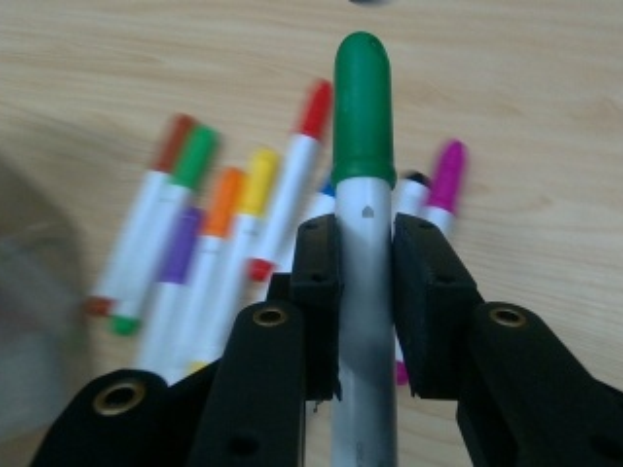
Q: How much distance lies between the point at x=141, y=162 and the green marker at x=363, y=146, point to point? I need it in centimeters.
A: Estimated: 21.8cm.
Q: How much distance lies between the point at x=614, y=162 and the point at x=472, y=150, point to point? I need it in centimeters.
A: Estimated: 7.6cm.
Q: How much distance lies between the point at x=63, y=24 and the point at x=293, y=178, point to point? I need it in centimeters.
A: Estimated: 28.0cm.
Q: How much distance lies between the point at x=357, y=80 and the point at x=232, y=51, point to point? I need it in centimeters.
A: Estimated: 23.1cm.
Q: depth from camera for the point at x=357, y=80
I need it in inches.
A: Around 4.7in.
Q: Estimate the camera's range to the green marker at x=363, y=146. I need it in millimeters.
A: It's roughly 110mm from the lens.
